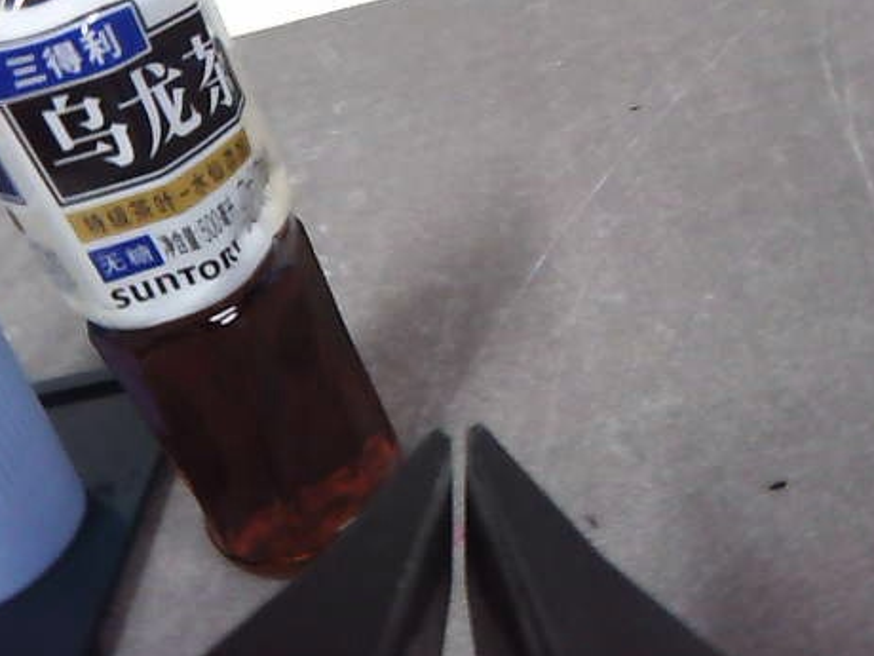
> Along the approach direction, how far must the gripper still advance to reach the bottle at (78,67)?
In the pointing direction, the distance still to close between the jaws and the bottle at (78,67) is 6.3cm.
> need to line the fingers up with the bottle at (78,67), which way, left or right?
Relative to the end effector, the bottle at (78,67) falls on the left.
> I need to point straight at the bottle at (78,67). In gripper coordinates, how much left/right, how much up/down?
In the gripper's own frame, pointing the fingers straight at the bottle at (78,67) calls for a shift of 7.3cm left and 4.5cm up.
